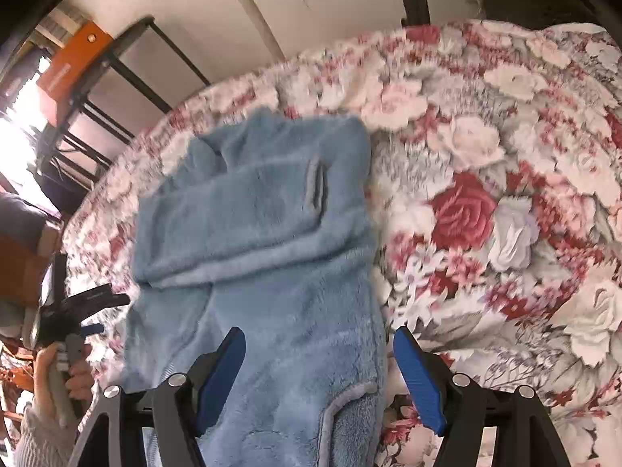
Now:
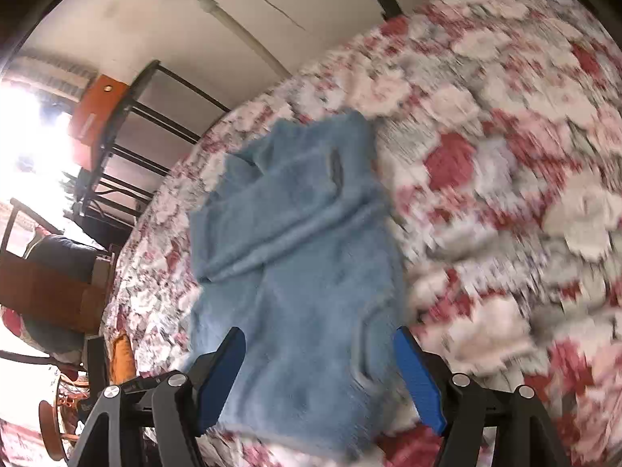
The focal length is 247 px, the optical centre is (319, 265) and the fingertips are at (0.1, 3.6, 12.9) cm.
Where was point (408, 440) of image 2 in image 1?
out of view
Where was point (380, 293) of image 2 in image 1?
[357, 378]
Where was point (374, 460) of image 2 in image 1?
out of view
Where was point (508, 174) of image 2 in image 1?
[528, 248]
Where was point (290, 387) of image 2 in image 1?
out of view
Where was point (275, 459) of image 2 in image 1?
out of view
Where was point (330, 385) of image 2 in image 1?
out of view
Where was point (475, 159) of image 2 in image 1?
[494, 218]
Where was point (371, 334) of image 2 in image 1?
[341, 432]
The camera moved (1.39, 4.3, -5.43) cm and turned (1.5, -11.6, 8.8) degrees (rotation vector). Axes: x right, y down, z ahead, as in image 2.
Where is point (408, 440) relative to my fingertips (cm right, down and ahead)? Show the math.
In image 1: out of view, so can't triangulate
Depth: about 11.2 cm
Right of the camera: about 5.3 cm
Down from the camera: about 10.4 cm
Offset = (right, down, depth) - fingertips = (5.3, 10.4, 11.2) - (0.1, 3.6, 12.9) = (5.2, 6.8, -1.7) cm
Between the fingers? no
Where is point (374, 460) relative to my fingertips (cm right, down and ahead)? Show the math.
In image 1: out of view, so can't triangulate
Depth: about 11.6 cm
Right of the camera: about 3.5 cm
Down from the camera: about 12.2 cm
Offset = (right, down, depth) - fingertips = (3.5, 12.2, 11.6) - (0.1, 3.6, 12.9) = (3.4, 8.6, -1.3) cm
Between the fingers? no
